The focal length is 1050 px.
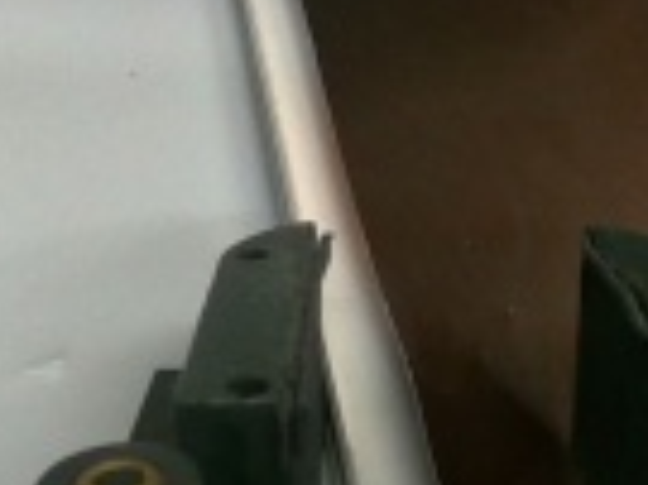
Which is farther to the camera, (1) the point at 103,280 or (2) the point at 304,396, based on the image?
(1) the point at 103,280

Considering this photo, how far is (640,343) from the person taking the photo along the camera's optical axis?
0.266ft

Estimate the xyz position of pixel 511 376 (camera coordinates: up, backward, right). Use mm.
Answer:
(-13, -102, 19)

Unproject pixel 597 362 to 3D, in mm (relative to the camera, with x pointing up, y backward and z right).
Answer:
(-11, -91, 24)

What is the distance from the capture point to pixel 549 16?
144mm

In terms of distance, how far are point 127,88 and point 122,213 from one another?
16 mm

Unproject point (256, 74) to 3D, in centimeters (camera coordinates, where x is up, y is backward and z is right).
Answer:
(2.1, -12.9, -0.8)

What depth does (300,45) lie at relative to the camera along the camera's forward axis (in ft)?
0.428

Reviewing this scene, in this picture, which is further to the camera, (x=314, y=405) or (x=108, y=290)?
(x=108, y=290)

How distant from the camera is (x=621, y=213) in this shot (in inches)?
4.70

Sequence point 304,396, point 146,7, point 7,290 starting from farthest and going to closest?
point 146,7
point 7,290
point 304,396

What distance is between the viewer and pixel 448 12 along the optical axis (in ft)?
0.455

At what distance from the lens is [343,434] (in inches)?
4.25

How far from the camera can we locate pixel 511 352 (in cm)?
10.3

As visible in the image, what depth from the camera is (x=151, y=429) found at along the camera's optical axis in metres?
0.082

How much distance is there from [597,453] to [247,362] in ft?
0.117

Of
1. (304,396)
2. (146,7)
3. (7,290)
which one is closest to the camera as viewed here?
(304,396)

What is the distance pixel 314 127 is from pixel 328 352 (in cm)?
2.9

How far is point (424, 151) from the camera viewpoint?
0.415 feet

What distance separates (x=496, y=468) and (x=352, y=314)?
0.027m

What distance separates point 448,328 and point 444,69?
0.042m

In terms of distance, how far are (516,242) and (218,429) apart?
0.050 m

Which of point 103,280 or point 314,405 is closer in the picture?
point 314,405
